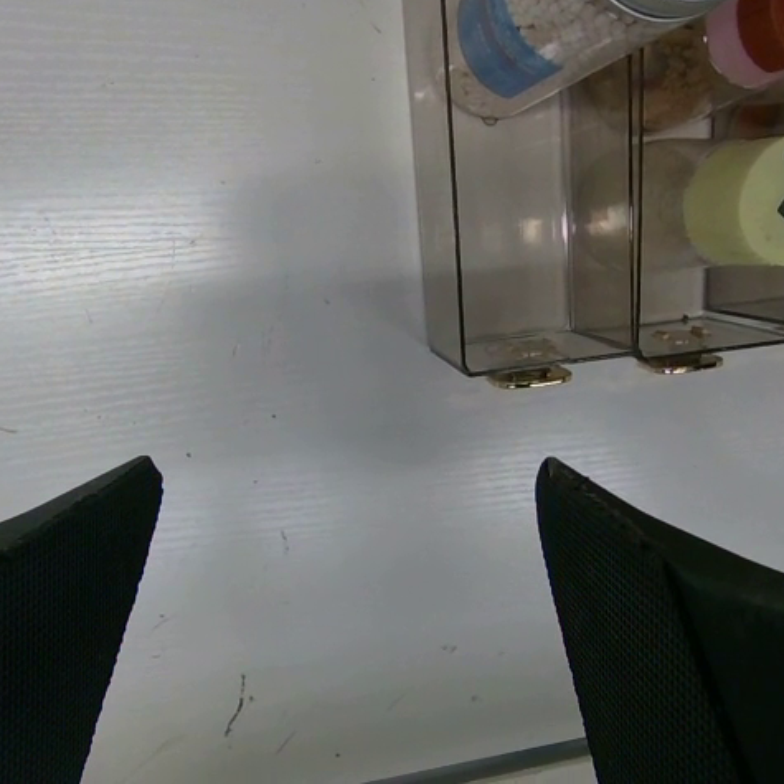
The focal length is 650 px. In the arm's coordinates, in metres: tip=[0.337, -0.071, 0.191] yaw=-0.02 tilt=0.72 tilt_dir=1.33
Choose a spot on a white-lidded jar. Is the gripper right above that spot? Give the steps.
White-lidded jar: at (525, 45)
Where the gripper would land: (291, 361)
Offset right in the image ≈ 0.075 m
Offset up in the image ≈ 0.121 m
Image right, in the arm's axes = (cos(yaw), sin(yaw)) = (cos(-0.02), sin(-0.02)) = (1.000, -0.020)
Image up, in the arm's axes = (-sin(yaw), cos(yaw)) = (0.020, 1.000)
Move = offset right * image right + offset up * image up = 0.075 * (1.000, -0.020) + 0.121 * (0.020, 1.000) = (0.077, 0.119) m
Target = tip + move = (0.337, -0.071) + (0.077, 0.119) = (0.414, 0.048) m
Distance to move = sqrt(0.077^2 + 0.119^2) = 0.142 m
Lined up (within 0.02 m)? 0.142 >= 0.02, so no
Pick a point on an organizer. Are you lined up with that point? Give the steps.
Organizer: at (540, 288)
Where the gripper would land: (291, 361)
Offset right in the image ≈ 0.129 m
Offset up in the image ≈ 0.037 m
Image right, in the arm's axes = (cos(yaw), sin(yaw)) = (cos(-0.02), sin(-0.02)) = (1.000, -0.020)
Image up, in the arm's axes = (-sin(yaw), cos(yaw)) = (0.020, 1.000)
Move = offset right * image right + offset up * image up = 0.129 * (1.000, -0.020) + 0.037 * (0.020, 1.000) = (0.130, 0.034) m
Target = tip + move = (0.337, -0.071) + (0.130, 0.034) = (0.467, -0.037) m
Distance to move = sqrt(0.130^2 + 0.034^2) = 0.134 m
Lined up (within 0.02 m)? 0.134 >= 0.02, so no
